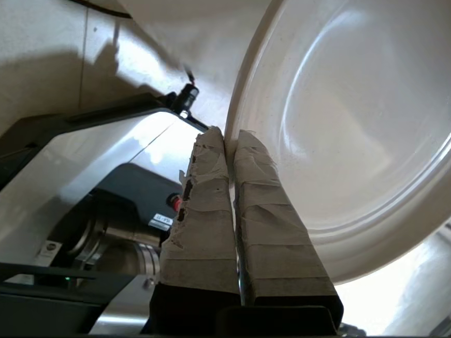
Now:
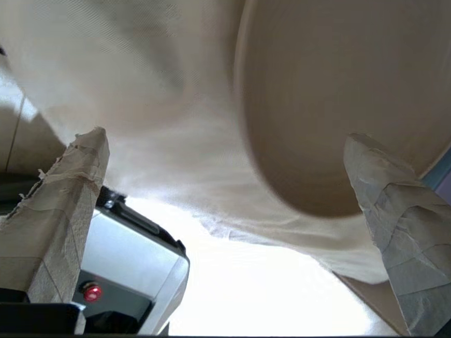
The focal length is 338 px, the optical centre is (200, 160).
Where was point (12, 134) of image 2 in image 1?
[79, 78]
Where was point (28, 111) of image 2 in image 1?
[90, 52]
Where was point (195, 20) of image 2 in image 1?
out of view
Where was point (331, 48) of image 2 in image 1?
out of view
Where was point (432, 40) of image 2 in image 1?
out of view
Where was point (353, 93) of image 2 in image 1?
out of view
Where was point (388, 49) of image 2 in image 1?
out of view
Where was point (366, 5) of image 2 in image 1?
out of view
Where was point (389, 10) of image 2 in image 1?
out of view
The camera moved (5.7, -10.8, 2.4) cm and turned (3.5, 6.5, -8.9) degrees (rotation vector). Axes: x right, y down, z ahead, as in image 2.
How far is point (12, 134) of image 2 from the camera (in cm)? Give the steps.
In image 1: (79, 78)
Lens distortion: small
Corrected for the turn = (79, 78) rotated by (-3.5, -6.5, 8.9) degrees = (49, 75)
Disparity in y = 75 - 134 = -59 px
Pixels from centre = 75 - 160 = -85 px
Depth = (focal length * move down - pixels from centre * move ahead) / disparity = (338 * (-10.8) - (-85) * 2.4) / (-59) = (-3650.4 - (-204)) / (-59) = -3446.4 / (-59) = 58.4 cm
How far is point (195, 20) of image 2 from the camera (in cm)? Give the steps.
In image 1: out of view, so can't triangulate
Depth: about 15.4 cm
